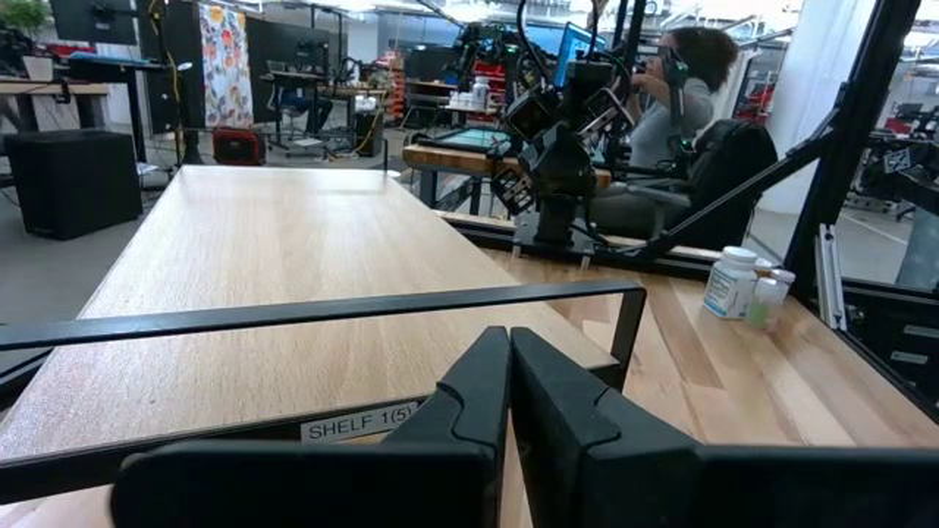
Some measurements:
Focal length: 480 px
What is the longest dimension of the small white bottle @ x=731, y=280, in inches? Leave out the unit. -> 3.6
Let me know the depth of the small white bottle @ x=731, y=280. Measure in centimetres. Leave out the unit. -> 59.4
